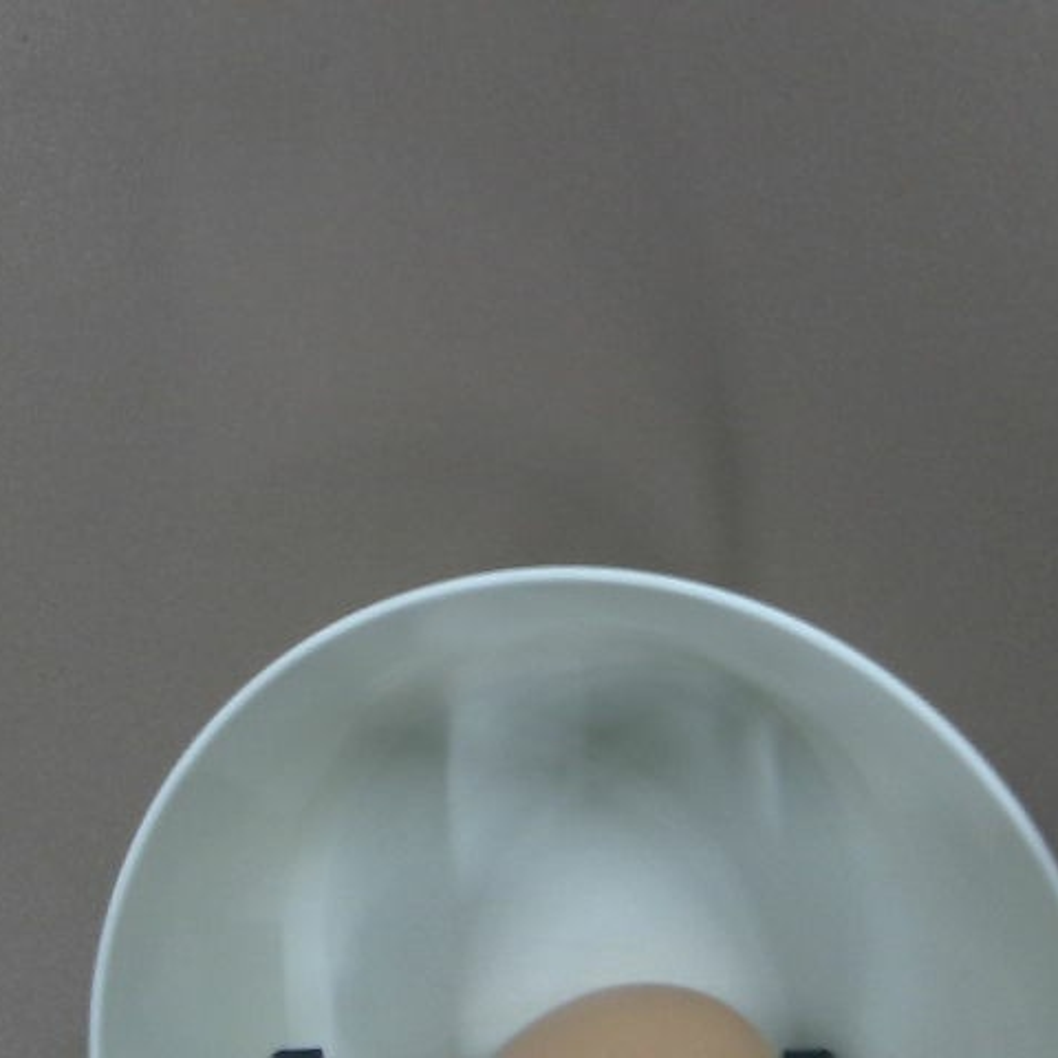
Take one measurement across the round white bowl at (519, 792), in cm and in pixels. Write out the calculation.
Physical size ≈ 13.0 cm
Edge pixels: (148, 813), (1023, 813)
Size in pixels = 1023 − 148 = 875 px
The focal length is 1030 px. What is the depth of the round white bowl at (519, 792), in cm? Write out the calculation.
Distance = focal length × physical size / size in pixels = 1030 × 13.0 / 875 = 15.3 cm
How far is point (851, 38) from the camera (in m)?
0.16
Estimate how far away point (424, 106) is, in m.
0.17
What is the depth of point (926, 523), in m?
0.16
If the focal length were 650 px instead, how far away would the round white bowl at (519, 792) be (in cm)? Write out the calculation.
Distance = focal length × physical size / size in pixels = 650 × 13.0 / 875 = 9.7 cm
